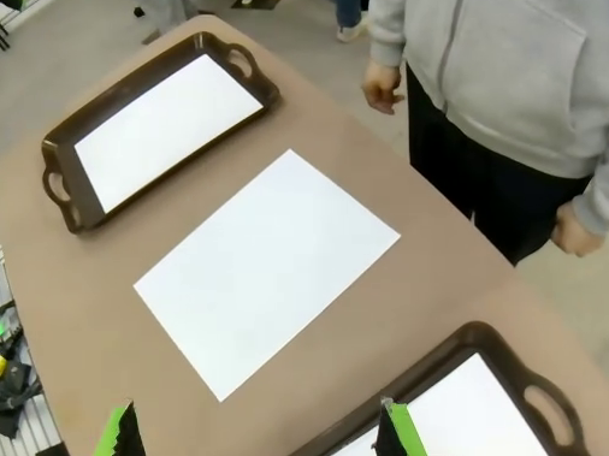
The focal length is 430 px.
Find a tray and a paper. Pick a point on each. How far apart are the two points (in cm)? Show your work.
Tray: at (66, 182), depth ≈ 69.2 cm
Paper: at (248, 279), depth ≈ 54.3 cm
Gap in the image plane ≈ 36.5 cm
Depth gap = 69.2 - 54.3 = 14.9 cm
Distance = sqrt(gap in the image plane^2 + depth gap^2) = sqrt(36.5^2 + 14.9^2) = 39.4 cm
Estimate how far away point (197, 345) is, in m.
0.528
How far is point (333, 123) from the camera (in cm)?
60.2
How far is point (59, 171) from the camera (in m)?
0.707
